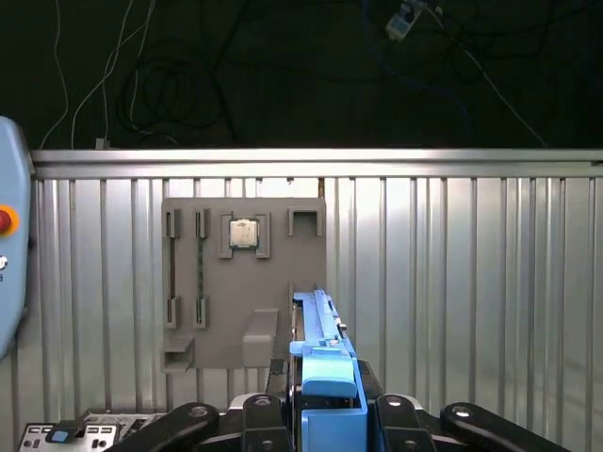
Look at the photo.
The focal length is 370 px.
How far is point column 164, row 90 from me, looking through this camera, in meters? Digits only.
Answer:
1.265
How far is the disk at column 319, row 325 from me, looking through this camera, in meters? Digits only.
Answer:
0.182
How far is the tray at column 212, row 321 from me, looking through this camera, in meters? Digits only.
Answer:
0.469
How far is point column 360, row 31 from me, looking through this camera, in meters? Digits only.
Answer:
1.272
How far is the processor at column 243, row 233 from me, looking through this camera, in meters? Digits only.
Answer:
0.455
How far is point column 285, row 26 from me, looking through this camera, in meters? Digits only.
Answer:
1.261
